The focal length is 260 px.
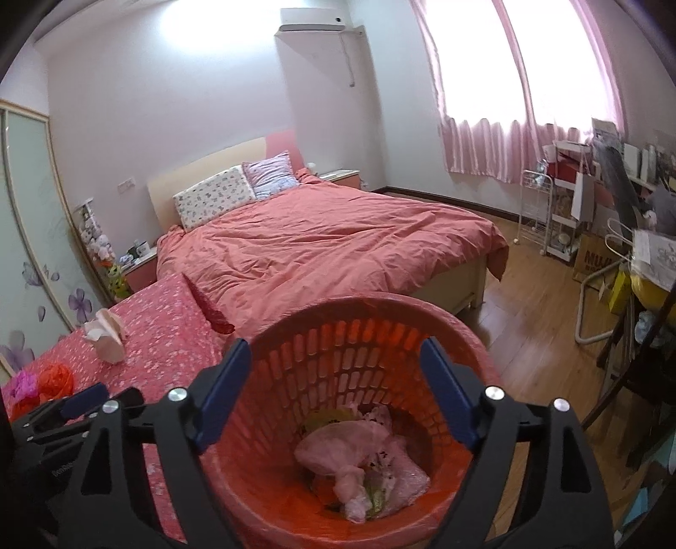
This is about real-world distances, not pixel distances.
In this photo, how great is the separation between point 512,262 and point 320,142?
84.68 inches

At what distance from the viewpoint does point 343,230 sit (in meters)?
1.145

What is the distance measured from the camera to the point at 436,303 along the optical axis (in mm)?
952

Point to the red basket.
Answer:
(473, 363)

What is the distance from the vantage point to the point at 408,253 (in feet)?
2.661

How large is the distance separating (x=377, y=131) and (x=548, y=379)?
298.2cm

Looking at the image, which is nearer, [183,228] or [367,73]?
[183,228]

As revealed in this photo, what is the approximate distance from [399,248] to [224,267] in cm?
70.7

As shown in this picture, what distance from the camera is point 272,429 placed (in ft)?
0.927

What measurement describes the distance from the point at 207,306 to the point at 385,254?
0.552 meters

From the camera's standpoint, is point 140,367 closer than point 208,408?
No

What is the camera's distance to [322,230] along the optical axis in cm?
121.4

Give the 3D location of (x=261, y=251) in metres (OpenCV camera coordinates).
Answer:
(-0.342, -0.115, 1.142)

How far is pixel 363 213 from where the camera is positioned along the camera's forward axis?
127.7cm

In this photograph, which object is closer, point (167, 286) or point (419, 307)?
point (419, 307)

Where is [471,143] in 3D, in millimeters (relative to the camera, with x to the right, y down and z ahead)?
(1178, -1165, 1836)

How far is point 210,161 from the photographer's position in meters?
1.938

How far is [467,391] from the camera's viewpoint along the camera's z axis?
0.077 metres
